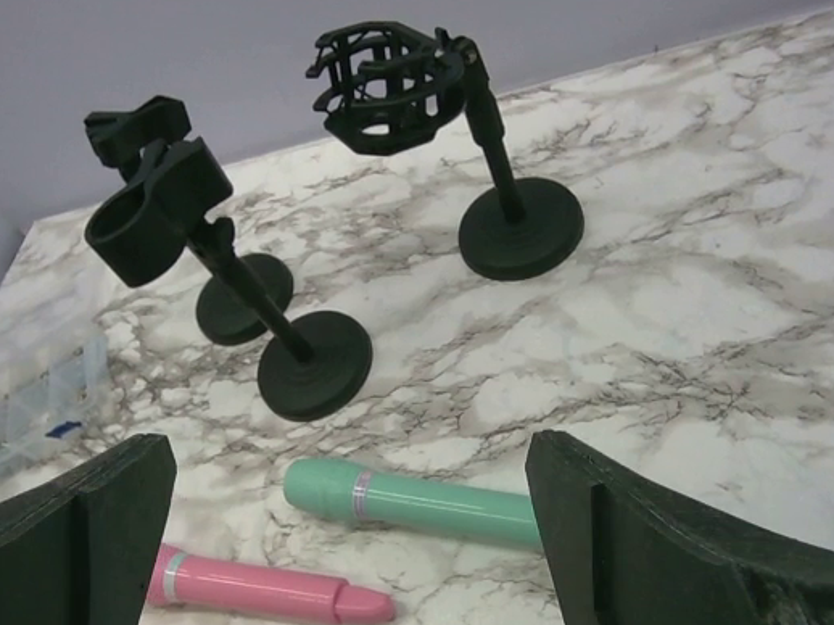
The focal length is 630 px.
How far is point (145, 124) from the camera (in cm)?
49.3
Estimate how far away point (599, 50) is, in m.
0.636
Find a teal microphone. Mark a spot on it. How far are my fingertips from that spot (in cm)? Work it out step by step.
Where the fingertips would meet: at (348, 449), depth ≈ 14.9 cm
Teal microphone: at (335, 490), depth ≈ 45.3 cm
Ahead = object depth - fingertip depth = 45.3 - 14.9 = 30.4 cm
Right of the fingertips ≈ -2.2 cm
Down from the fingertips ≈ 6.9 cm
Straight-line distance = √(ahead² + right² + down²) = √(30.4² + (-2.2)² + 6.9²) = 31.3 cm
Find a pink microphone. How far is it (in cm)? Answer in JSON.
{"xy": [185, 579], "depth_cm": 46.6}
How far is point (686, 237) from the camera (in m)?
0.498
